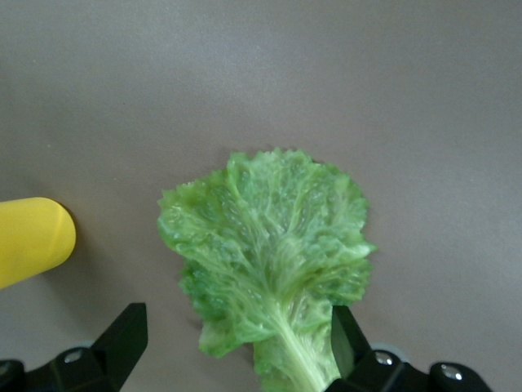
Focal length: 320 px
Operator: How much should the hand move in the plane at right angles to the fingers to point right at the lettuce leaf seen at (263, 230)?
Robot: 0.011 m right; 0.041 m up
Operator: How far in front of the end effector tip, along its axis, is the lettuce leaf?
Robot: around 0.010 m
